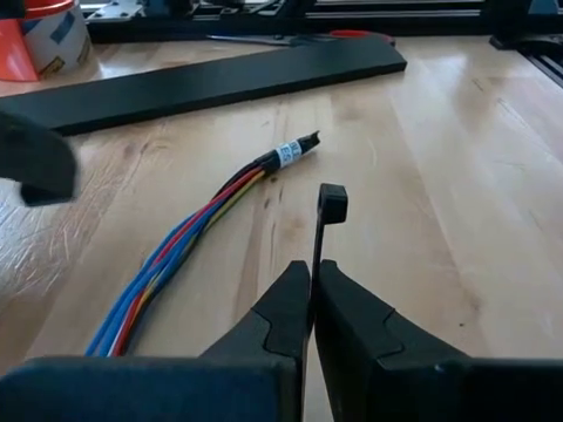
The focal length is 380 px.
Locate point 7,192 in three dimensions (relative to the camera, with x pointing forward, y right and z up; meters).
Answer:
(0.220, -0.163, 0.011)

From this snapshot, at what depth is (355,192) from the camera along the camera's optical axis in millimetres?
214

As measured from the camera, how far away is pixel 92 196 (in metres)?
0.215

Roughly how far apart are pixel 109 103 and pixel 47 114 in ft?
0.142

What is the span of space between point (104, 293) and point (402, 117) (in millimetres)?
225

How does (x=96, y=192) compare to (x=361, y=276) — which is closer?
(x=361, y=276)

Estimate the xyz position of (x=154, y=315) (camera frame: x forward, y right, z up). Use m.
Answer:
(0.155, -0.053, -0.044)

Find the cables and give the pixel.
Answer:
(192, 239)

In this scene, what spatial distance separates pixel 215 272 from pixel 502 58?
0.343m

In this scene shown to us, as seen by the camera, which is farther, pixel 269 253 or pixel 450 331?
pixel 269 253

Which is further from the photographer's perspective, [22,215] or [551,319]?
[22,215]

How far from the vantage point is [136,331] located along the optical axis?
15.0cm

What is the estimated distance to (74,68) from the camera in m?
0.367

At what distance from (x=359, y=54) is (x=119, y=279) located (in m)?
0.279

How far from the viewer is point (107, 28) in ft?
1.337

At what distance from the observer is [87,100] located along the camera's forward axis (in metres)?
0.278

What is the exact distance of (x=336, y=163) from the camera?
0.235 m

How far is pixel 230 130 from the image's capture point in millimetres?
268
